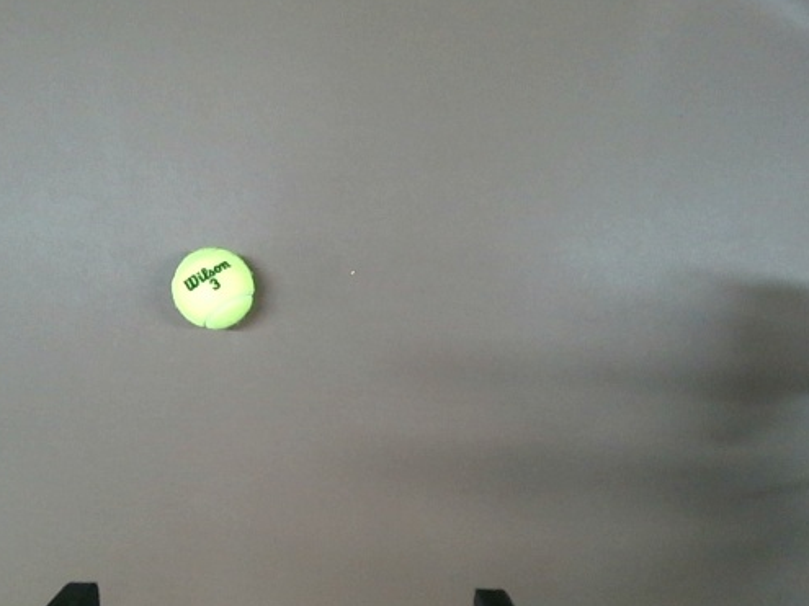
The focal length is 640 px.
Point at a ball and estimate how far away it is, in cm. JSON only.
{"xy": [214, 288], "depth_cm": 51.8}
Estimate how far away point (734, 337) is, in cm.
59.4
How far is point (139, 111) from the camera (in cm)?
55.5
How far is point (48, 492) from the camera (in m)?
0.603
